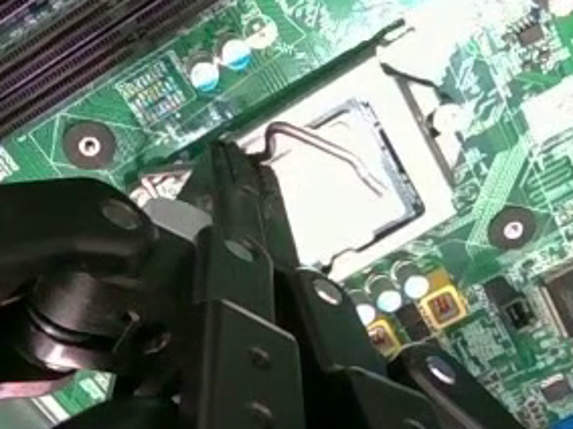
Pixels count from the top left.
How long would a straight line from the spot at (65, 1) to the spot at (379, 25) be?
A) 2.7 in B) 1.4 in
A
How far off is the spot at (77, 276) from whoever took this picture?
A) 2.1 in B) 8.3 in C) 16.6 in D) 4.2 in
D
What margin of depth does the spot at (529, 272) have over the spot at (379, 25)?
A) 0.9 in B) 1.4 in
B
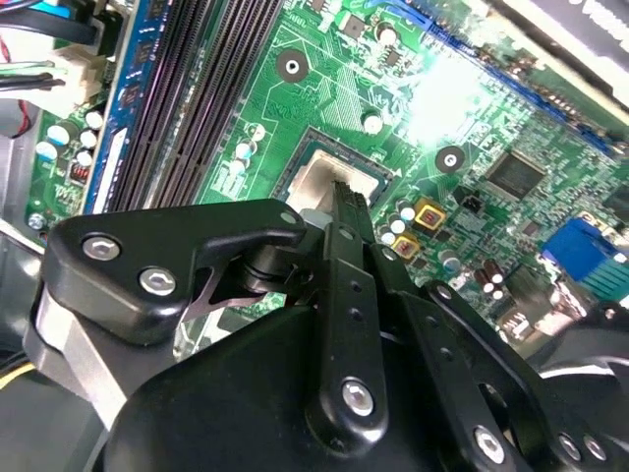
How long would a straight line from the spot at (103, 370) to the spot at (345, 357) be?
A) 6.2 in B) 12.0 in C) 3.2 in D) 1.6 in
D
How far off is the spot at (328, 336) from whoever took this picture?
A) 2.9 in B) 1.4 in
A
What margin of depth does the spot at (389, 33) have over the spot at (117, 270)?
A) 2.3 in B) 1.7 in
A
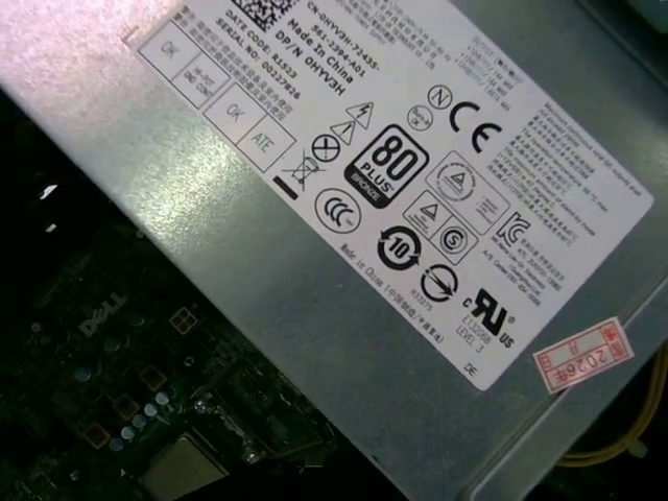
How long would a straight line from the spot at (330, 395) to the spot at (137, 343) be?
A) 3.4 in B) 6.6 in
B
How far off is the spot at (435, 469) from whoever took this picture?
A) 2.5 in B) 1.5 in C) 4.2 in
A
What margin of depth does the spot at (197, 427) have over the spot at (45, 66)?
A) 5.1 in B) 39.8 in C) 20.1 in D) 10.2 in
A
